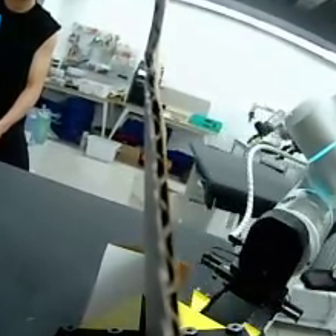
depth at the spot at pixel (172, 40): 4.72 metres
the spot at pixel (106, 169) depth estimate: 3.85 metres
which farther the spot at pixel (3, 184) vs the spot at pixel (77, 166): The spot at pixel (77, 166)
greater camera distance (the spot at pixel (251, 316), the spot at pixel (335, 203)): The spot at pixel (335, 203)
